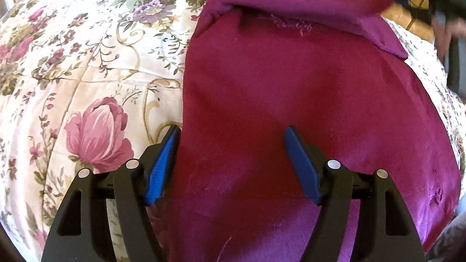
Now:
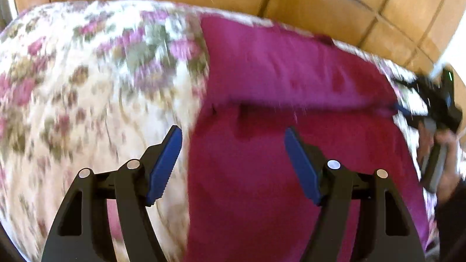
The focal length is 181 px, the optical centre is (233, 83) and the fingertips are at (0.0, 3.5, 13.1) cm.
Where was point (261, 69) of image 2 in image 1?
out of view
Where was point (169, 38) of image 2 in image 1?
out of view
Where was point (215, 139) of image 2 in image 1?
[215, 38]
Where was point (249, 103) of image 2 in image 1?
[249, 6]
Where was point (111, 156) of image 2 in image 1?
[101, 72]
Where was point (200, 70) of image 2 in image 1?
[199, 3]
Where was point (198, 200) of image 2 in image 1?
[193, 102]
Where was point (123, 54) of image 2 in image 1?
out of view
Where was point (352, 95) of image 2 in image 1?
[352, 15]
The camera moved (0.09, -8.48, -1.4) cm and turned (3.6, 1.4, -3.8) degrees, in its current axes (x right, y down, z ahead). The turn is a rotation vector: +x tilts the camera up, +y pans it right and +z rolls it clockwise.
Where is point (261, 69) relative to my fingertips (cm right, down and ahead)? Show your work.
In image 1: out of view, so can't triangulate
Depth ≈ 22.6 cm
Right of the camera ≈ 3.5 cm
Down from the camera ≈ -1.9 cm
Offset = (right, down, depth) - fingertips = (3.5, -1.9, 22.6) - (0.0, 3.5, 13.1) = (3.5, -5.4, 9.5) cm
Is that point where the fingertips would close? no
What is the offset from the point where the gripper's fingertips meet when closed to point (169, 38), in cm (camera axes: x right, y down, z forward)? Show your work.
In image 1: out of view, so can't triangulate
Depth ≈ 28.6 cm
Right of the camera ≈ -10.9 cm
Down from the camera ≈ -7.7 cm
Offset = (right, down, depth) - fingertips = (-10.9, -7.7, 28.6) - (0.0, 3.5, 13.1) = (-10.9, -11.2, 15.5) cm
Is that point where the fingertips would close? no
